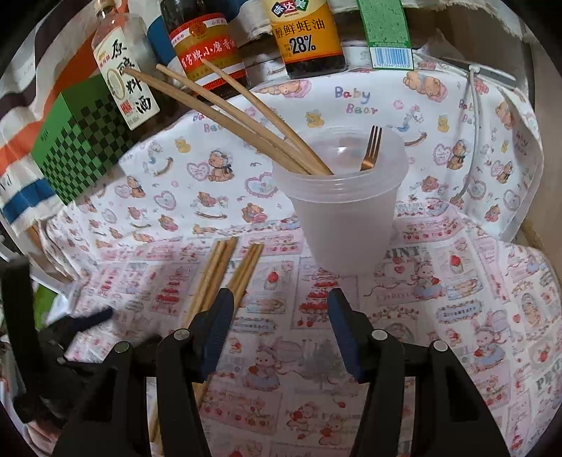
**camera distance: the loose chopsticks at (225,267) less than the gold fork at (370,147)?**
Nope

**In this picture, how far from the camera is the translucent plastic cup at (348,217)? (in centimeters)**
12.6

**Estimate the true distance between the loose chopsticks at (225,267) and the gold fork at (370,147). (in centimeters)**
18.7

**Which one is more in the foreground, point (186,125) or point (254,237)?**
point (186,125)

**Camera-to-point (120,288) range? (in centimeters)**
26.1

**Camera distance of point (169,159)? (in centimeters)**
20.6

**Could you tell me how far apart point (168,188) and the translucent plastic cup at (348,217) really are? (in centimeters)**
21.8

